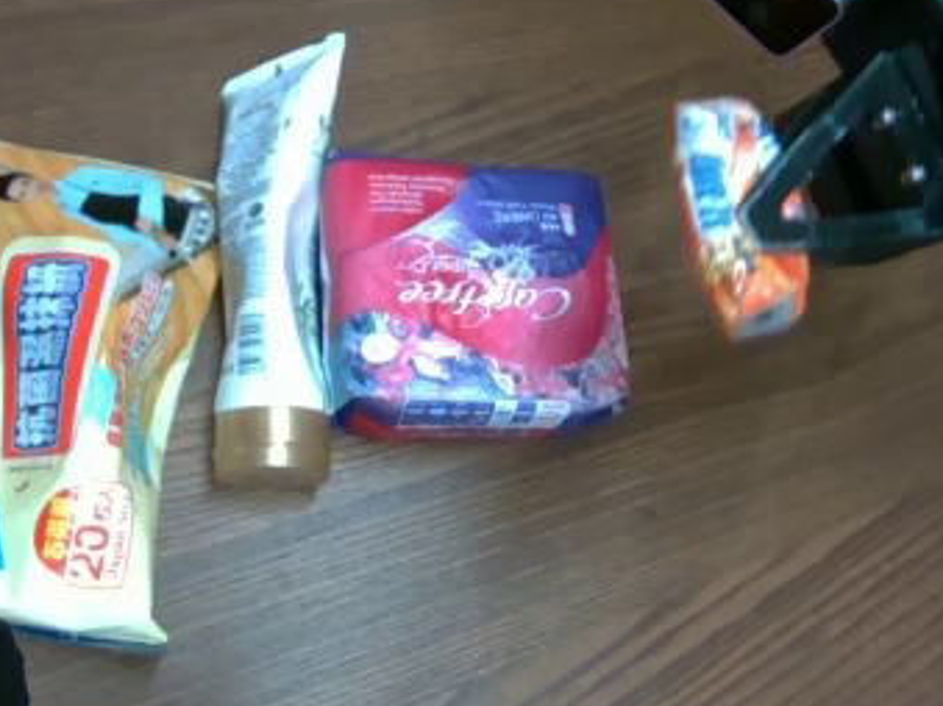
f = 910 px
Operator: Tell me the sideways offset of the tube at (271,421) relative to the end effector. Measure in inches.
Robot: Probably 3.3 inches left.
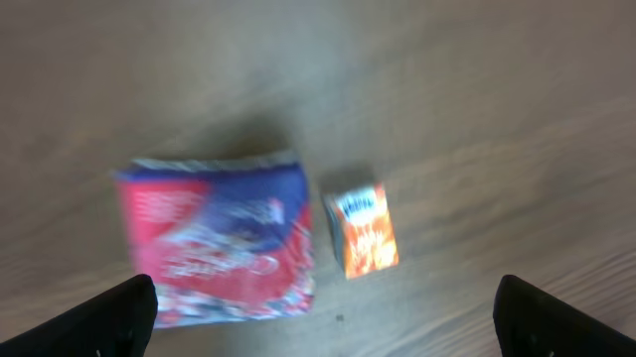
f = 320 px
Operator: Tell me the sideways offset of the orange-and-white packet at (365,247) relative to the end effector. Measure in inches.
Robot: Probably 1.6 inches right.
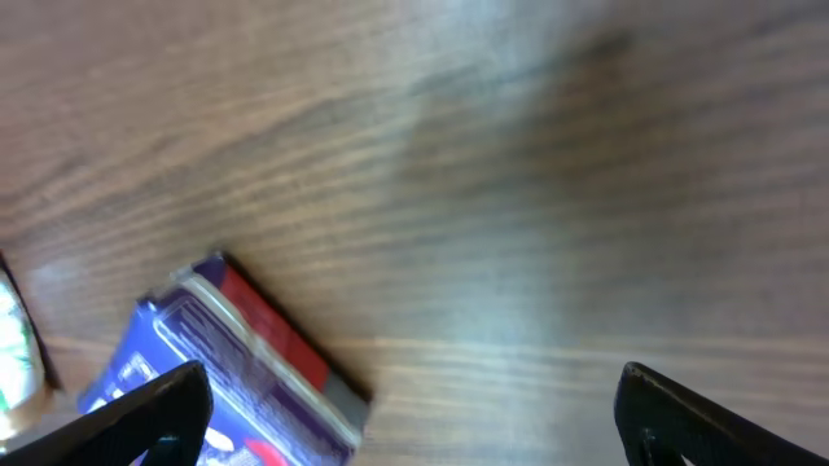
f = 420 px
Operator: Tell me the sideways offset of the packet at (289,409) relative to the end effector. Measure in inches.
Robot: Probably 2.2 inches left.
